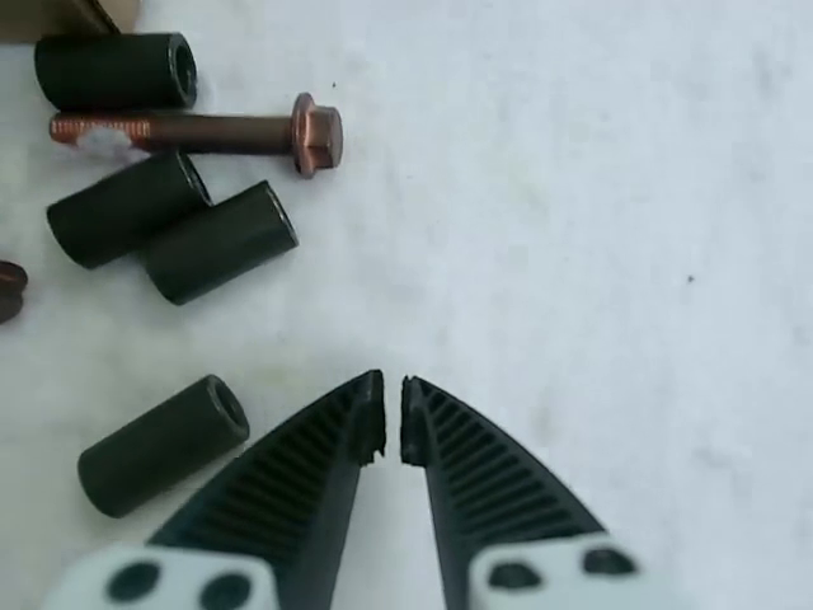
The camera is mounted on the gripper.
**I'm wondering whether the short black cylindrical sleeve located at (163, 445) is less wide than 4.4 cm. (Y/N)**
Y

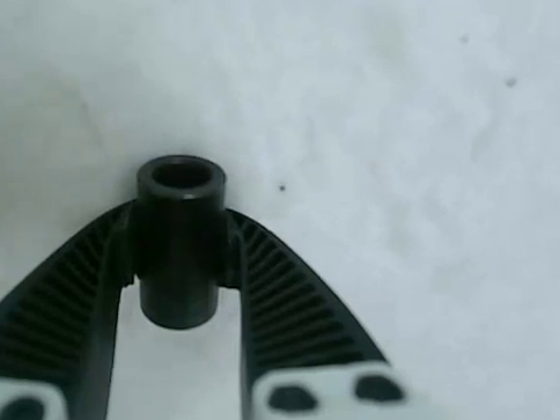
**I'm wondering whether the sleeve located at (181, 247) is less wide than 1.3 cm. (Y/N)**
N

